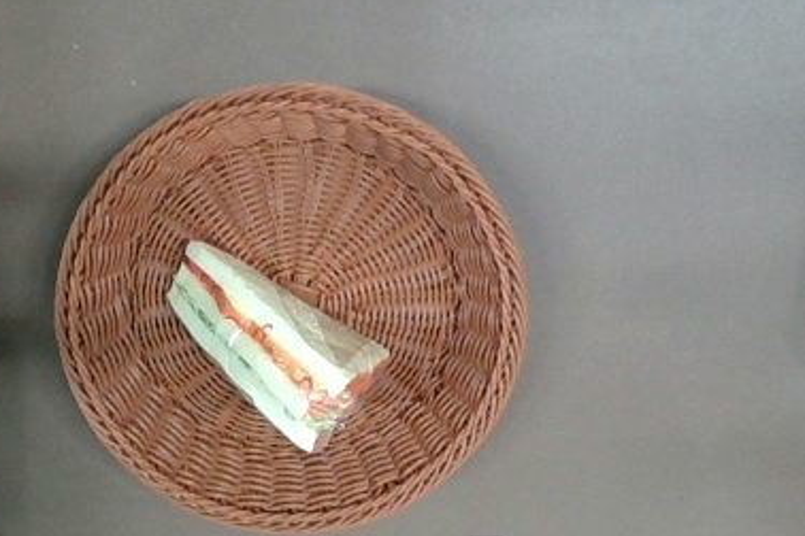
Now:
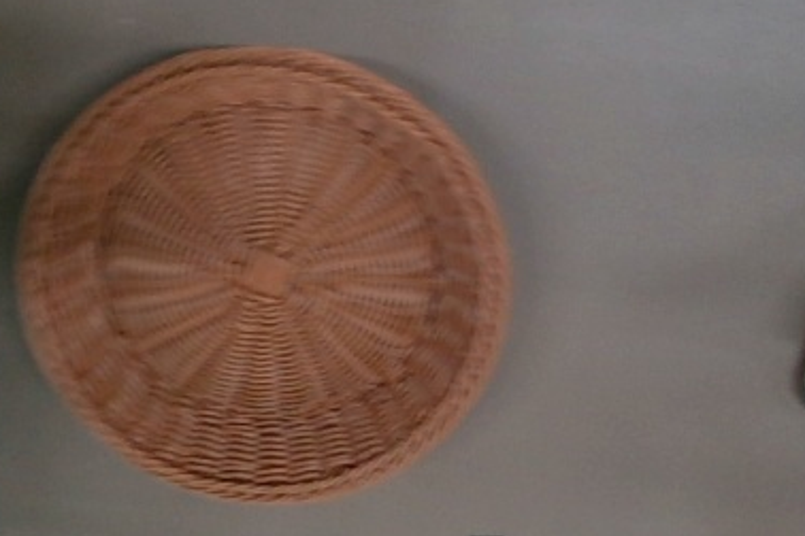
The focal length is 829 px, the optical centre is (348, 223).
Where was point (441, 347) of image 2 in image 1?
[470, 353]
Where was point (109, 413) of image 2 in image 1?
[157, 460]
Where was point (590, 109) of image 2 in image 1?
[577, 107]
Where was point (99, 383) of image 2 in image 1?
[143, 433]
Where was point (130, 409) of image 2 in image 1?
[177, 454]
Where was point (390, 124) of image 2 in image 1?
[391, 142]
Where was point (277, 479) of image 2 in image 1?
[328, 505]
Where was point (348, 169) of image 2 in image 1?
[357, 193]
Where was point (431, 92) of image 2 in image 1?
[425, 111]
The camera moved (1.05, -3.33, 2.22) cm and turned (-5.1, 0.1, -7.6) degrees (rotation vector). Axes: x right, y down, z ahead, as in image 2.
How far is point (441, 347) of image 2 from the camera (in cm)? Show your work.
In image 1: (470, 353)
Lens distortion: small
Corrected for the turn = (470, 353) rotated by (5.1, -0.1, 7.6) degrees = (454, 293)
Disparity in y = 293 - 347 = -54 px
Pixels from centre = 293 - 223 = 70 px
Depth = (focal length * move down - pixels from centre * move ahead) / disparity = (829 * (-3.33) - 70 * 2.22) / (-54) = (-2760.57 - 155.4) / (-54) = -2915.97 / (-54) = 54.0 cm
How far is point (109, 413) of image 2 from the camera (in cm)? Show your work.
In image 1: (157, 460)
Lens distortion: small
Corrected for the turn = (157, 460) rotated by (5.1, -0.1, 7.6) degrees = (135, 356)
Disparity in y = 356 - 413 = -57 px
Pixels from centre = 356 - 223 = 133 px
Depth = (focal length * move down - pixels from centre * move ahead) / disparity = (829 * (-3.33) - 133 * 2.22) / (-57) = (-2760.57 - 295.26) / (-57) = -3055.83 / (-57) = 53.6 cm
